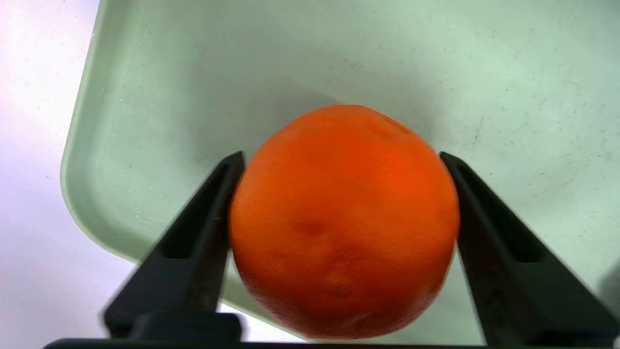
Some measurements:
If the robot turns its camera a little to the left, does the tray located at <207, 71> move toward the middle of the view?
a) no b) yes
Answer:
b
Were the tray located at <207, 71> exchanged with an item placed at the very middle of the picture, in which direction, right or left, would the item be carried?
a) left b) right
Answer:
a
